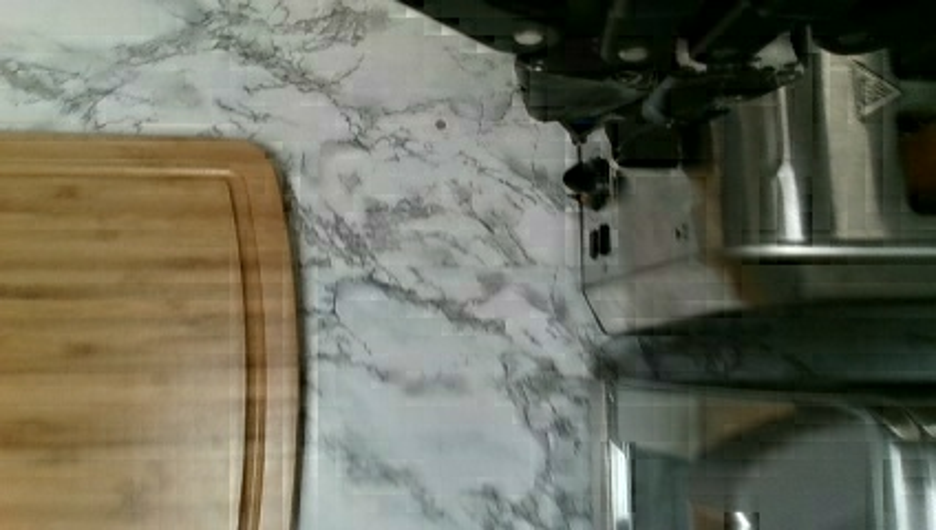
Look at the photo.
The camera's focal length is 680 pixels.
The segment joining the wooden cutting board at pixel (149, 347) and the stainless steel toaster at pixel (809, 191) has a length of 31.2cm.
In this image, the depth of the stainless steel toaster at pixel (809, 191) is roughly 24.2cm.
